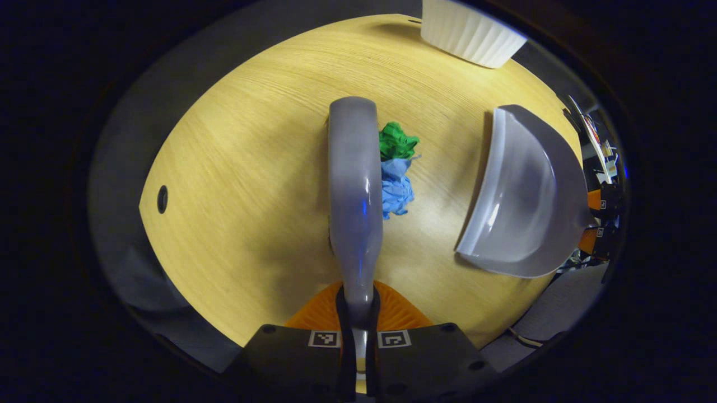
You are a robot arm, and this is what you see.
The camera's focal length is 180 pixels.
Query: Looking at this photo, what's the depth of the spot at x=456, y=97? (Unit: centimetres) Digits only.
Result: 17.1
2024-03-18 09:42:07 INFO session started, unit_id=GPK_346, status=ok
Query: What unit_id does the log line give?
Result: GPK_346
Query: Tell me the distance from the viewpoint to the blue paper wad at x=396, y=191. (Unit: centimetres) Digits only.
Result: 14.8
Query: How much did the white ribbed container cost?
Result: Can't tell from the photo.
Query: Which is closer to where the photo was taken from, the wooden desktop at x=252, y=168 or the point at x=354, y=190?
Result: point at x=354, y=190
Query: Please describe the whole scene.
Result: A fisheye view looks down on a light wooden table with a grey dustpan-like scoop on the right and a white ribbed container near the top. Crumpled green and blue pieces lie near the middle, next to a long grey tool reaching up from the gripper. The edges of the picture are dark, with some clutter visible at the far right.
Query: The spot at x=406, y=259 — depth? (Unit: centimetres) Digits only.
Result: 16.7
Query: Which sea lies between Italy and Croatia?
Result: The Adriatic Sea lies between Italy and Croatia.
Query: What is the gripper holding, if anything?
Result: It is holding a long grey tool by its narrow end.
